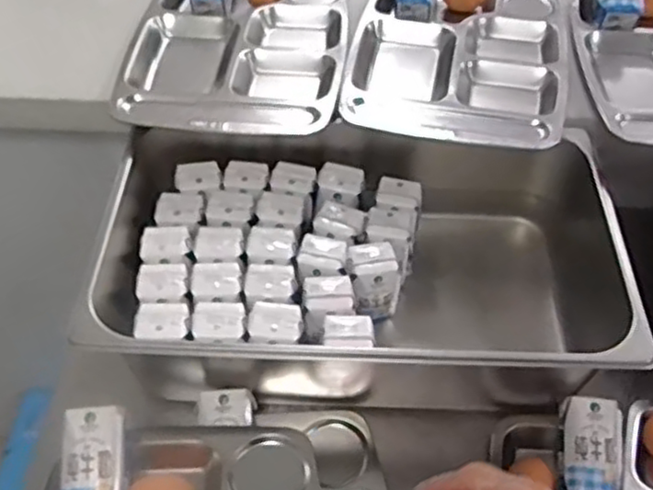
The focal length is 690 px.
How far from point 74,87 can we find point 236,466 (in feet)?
2.481

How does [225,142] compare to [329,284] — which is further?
[225,142]

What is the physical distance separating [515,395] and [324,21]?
51.0 cm

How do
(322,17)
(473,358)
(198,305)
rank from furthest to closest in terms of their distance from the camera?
(322,17), (198,305), (473,358)

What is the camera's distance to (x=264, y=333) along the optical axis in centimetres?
65.5

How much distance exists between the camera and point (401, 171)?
87.7cm

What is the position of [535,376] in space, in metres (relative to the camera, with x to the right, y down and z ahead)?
(0.208, 0.131, 0.680)

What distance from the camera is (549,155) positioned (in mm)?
777

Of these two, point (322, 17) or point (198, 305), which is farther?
point (322, 17)

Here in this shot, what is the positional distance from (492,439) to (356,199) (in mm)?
296

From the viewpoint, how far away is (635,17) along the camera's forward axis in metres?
0.842

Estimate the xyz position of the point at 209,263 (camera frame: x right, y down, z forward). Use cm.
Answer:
(-12.0, 1.9, 71.4)

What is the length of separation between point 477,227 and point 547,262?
93 mm

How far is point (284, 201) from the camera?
2.501ft

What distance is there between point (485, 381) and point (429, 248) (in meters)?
0.188

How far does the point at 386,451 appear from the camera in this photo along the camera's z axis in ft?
2.229

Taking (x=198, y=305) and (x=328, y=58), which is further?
(x=328, y=58)

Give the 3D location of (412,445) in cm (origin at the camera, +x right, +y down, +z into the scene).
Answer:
(8.6, 20.1, 68.6)

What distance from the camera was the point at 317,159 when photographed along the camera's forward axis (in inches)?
32.62

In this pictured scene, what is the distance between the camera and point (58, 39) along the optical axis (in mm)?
1092

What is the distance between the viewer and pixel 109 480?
1.873ft

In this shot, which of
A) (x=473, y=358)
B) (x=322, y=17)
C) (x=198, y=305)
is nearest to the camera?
(x=473, y=358)

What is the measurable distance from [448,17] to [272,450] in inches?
24.03
